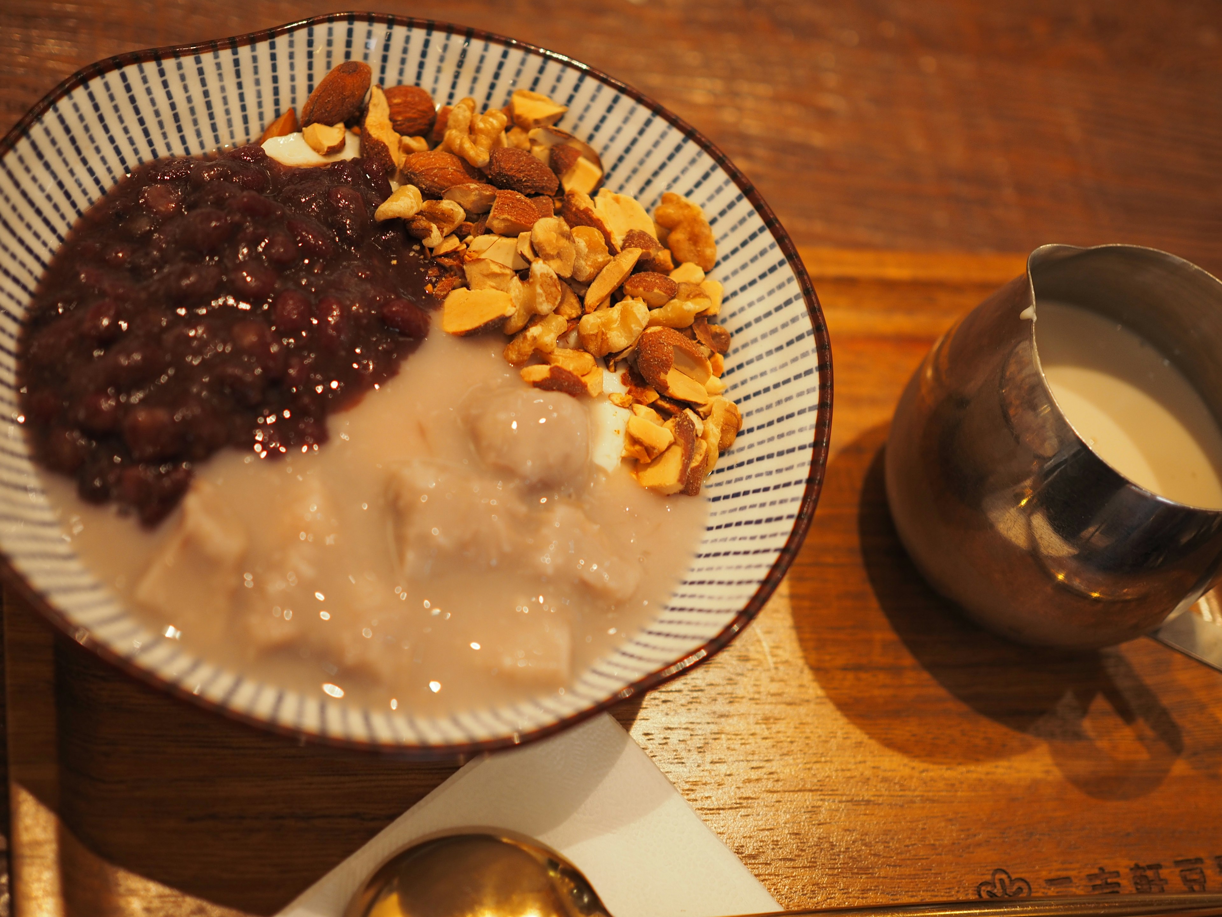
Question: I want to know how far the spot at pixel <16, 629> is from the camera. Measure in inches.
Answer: Seen from the camera, the spot at pixel <16, 629> lies at a depth of 8.3 inches.

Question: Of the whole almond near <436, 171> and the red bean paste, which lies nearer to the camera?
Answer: Comparing the whole almond near <436, 171> and the red bean paste, the smaller distance from the camera belongs to the red bean paste.

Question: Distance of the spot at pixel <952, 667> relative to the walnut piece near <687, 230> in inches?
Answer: distance from the walnut piece near <687, 230> to the spot at pixel <952, 667> is roughly 4.5 inches

